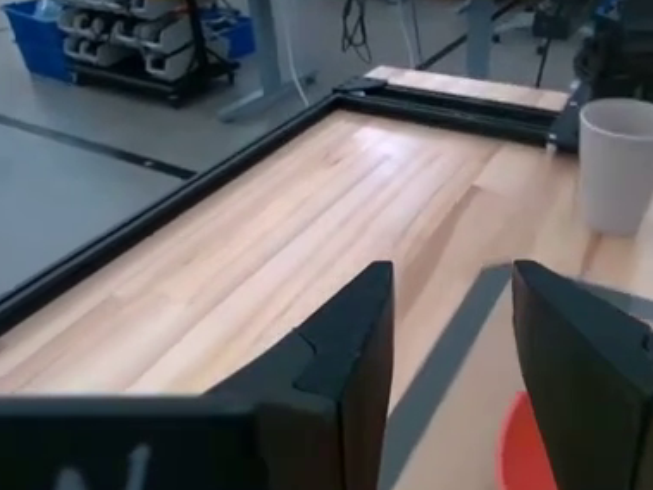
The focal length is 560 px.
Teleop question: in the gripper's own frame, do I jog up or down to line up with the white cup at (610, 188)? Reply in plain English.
In the gripper's own frame, the vertical direction toward the white cup at (610, 188) is down.
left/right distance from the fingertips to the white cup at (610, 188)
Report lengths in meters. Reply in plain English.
In the left-right direction, the white cup at (610, 188) is displaced from the claw by 0.171m to the right.
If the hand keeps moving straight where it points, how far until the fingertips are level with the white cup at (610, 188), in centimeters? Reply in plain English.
The white cup at (610, 188) lies ahead of the gripper tips, along the gripper axis, by 37.4cm.
